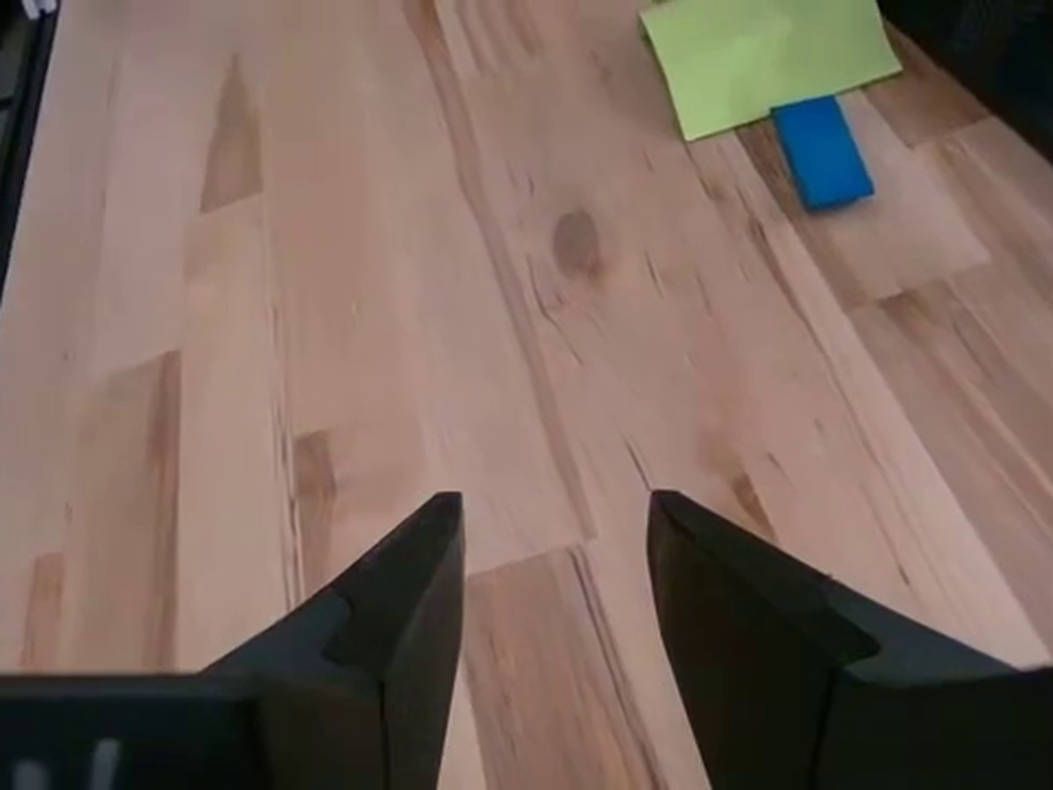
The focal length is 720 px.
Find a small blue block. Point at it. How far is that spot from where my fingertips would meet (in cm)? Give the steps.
Where the fingertips would meet: at (565, 520), depth ≈ 10.9 cm
Small blue block: at (814, 132), depth ≈ 23.1 cm
Forward = object depth − fingertip depth = 23.1 − 10.9 = 12.2 cm
Right of the fingertips ≈ 9.3 cm
Down from the fingertips ≈ -10.5 cm
Straight-line distance = √(forward² + right² + down²) = √(12.2² + 9.3² + (-10.5)²) = 18.6 cm
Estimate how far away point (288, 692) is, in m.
0.038
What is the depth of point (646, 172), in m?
0.252
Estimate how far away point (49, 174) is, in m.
0.356
